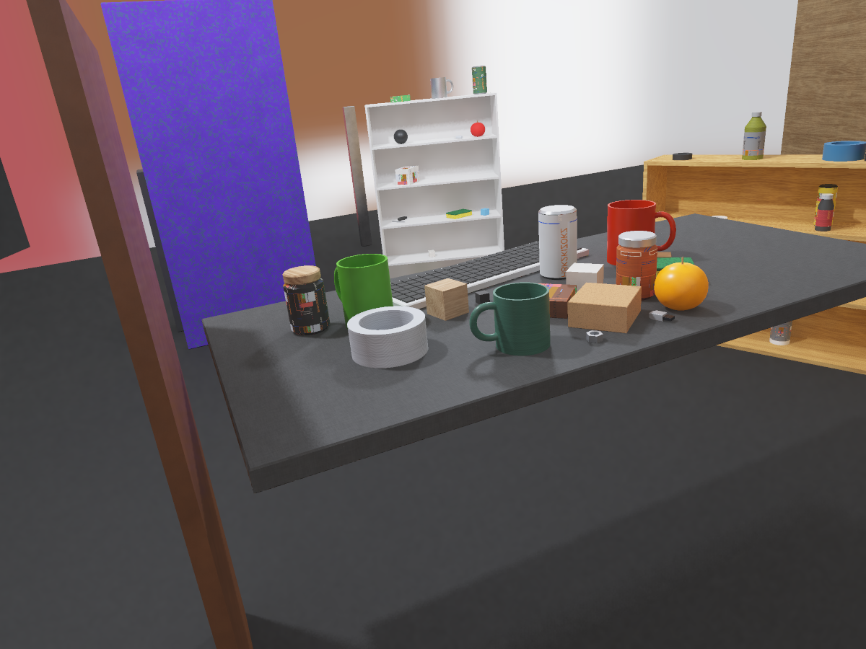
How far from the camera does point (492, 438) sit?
184.0 cm

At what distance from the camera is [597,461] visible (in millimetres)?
1684

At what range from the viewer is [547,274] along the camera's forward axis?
1092mm

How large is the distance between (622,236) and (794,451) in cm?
108.8

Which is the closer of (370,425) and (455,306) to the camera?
(370,425)

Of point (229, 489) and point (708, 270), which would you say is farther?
point (229, 489)

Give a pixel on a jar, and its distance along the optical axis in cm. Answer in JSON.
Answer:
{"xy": [306, 300], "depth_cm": 91.8}

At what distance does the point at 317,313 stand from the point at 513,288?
30.2 centimetres

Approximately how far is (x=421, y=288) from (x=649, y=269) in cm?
37.2

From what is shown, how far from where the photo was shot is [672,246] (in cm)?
122.1

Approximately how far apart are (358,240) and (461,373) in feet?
12.509

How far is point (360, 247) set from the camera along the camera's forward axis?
4.263m

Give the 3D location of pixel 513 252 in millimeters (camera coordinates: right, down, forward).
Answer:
(161, -145, 1228)

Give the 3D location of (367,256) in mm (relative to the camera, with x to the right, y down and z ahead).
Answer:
(-103, -108, 968)

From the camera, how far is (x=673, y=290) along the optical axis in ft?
2.861

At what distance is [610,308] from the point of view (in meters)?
0.841

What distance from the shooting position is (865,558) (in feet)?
4.201

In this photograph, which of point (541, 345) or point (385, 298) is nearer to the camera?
point (541, 345)
